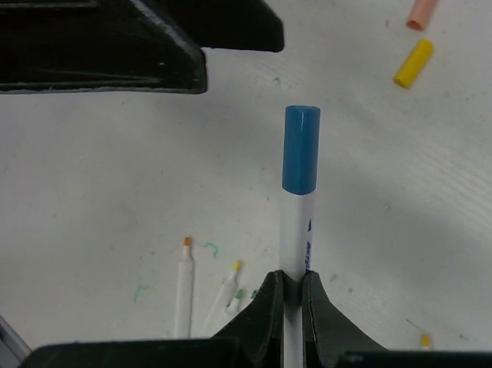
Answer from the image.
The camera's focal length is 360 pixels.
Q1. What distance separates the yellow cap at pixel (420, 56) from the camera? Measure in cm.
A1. 23.6

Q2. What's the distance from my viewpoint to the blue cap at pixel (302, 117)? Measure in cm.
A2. 11.9

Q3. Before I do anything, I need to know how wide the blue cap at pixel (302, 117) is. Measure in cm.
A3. 1.1

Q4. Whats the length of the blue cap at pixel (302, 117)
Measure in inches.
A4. 1.2

